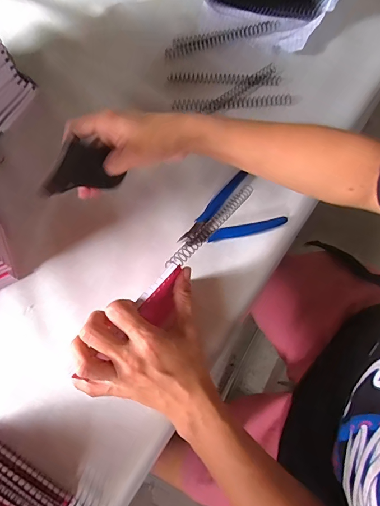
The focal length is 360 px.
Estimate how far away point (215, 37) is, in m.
0.510
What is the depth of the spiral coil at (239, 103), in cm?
47.6
